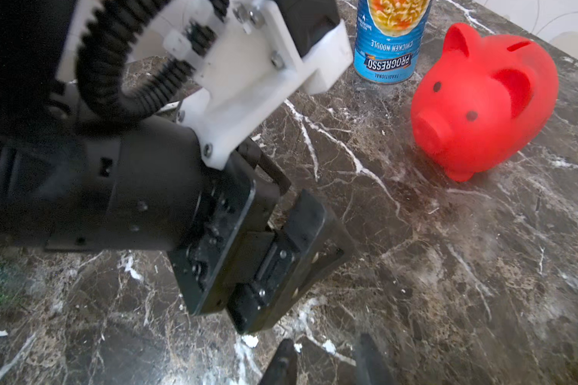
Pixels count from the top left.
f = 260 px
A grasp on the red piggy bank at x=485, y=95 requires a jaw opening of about 3.9 in.
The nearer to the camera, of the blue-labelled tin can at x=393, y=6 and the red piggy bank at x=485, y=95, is the red piggy bank.
